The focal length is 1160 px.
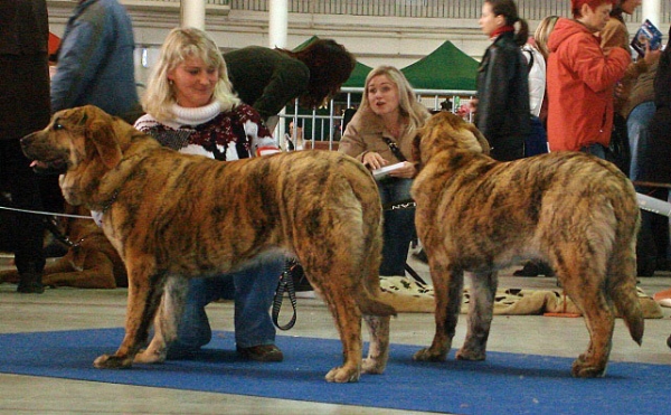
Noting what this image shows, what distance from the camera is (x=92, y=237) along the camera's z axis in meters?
7.69

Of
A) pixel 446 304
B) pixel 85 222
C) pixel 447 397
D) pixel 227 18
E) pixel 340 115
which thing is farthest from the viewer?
pixel 227 18

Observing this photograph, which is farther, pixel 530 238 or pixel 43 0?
pixel 43 0

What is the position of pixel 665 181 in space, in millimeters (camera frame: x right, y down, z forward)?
(1839, -143, 6449)

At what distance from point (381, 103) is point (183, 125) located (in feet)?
7.38

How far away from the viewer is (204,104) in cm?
473

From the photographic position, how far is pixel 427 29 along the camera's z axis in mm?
24891

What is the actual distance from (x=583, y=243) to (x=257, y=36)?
21.2 metres

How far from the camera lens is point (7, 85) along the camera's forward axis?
684 cm

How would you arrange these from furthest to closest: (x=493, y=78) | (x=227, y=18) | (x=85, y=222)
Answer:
(x=227, y=18), (x=85, y=222), (x=493, y=78)

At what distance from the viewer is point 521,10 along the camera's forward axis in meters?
24.1

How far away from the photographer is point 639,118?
29.9 feet

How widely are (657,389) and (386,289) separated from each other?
9.49 ft

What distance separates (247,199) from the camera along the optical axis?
4027 mm

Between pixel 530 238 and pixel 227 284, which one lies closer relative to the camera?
pixel 530 238

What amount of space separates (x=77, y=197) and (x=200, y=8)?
14.9 m

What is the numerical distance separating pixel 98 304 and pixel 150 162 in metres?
2.71

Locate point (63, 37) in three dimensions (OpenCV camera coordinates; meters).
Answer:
(-1.50, -0.94, 6.38)

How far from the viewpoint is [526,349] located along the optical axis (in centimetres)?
509

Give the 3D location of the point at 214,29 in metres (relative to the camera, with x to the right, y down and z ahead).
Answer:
(-2.61, -3.82, 24.89)

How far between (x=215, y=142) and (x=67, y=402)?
1592 millimetres

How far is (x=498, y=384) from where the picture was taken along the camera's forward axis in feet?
13.0
